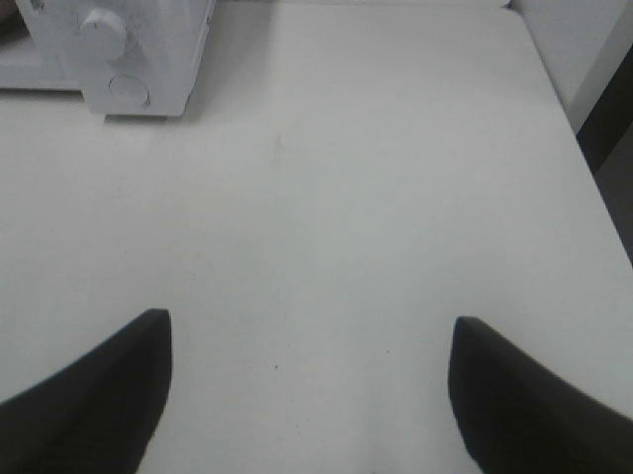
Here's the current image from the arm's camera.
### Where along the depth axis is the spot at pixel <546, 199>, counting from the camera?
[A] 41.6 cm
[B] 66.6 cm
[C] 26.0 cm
[A]

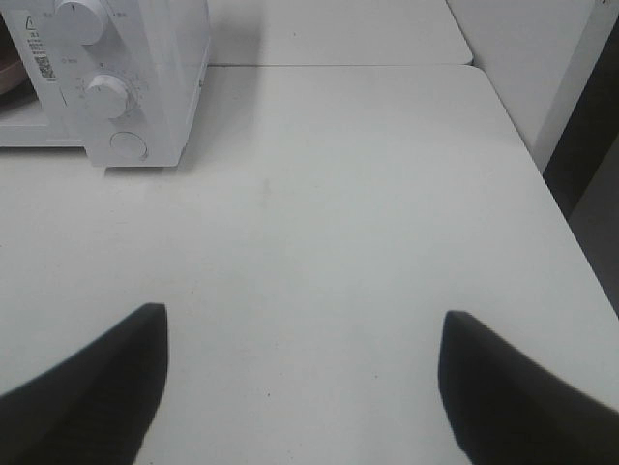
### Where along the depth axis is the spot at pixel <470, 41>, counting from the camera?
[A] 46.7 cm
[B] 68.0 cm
[B]

